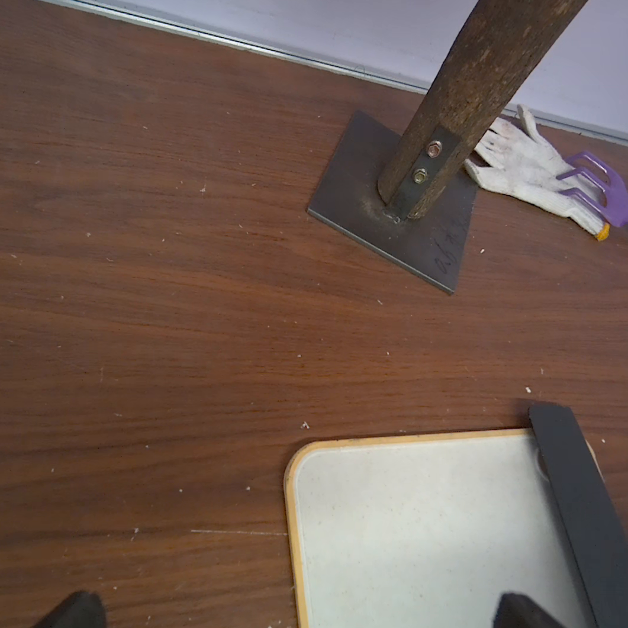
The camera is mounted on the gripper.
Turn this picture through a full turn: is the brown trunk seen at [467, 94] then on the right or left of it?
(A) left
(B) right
(B) right
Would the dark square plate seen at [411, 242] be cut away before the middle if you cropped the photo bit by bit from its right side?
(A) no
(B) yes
(B) yes
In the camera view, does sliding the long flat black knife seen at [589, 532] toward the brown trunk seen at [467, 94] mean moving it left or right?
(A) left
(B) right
(A) left
